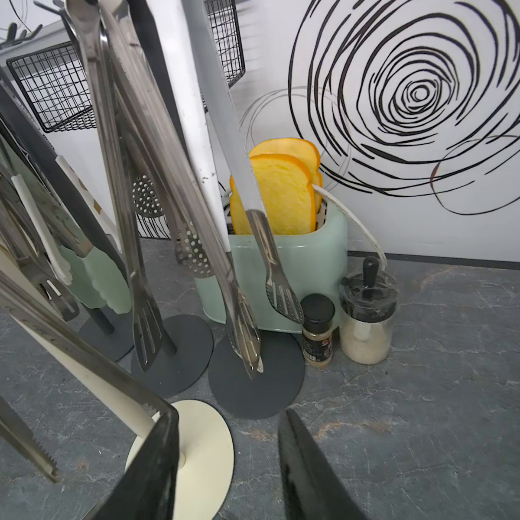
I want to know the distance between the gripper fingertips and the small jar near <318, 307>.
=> 270 millimetres in a straight line.
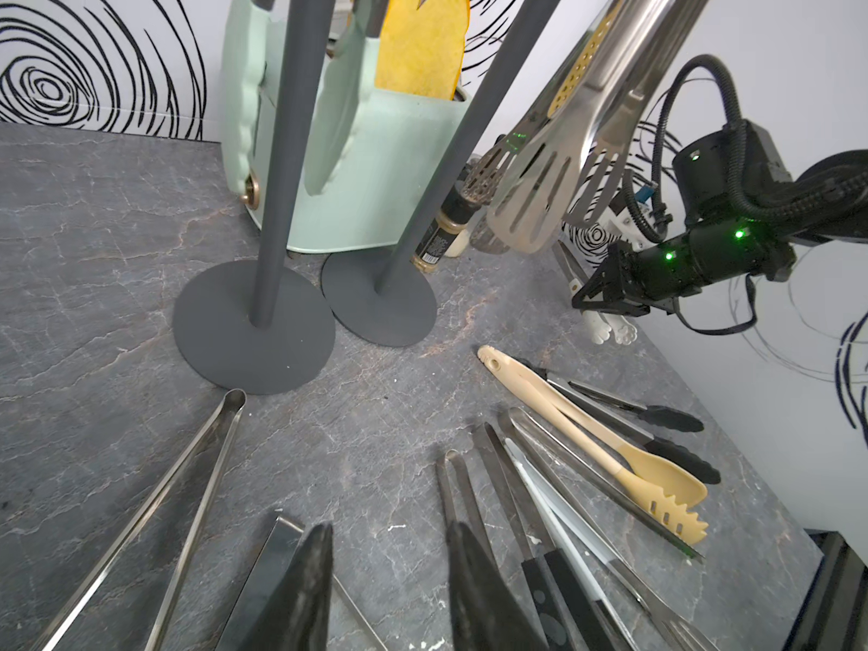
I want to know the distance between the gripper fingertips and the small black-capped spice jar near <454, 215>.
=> 357 millimetres in a straight line.
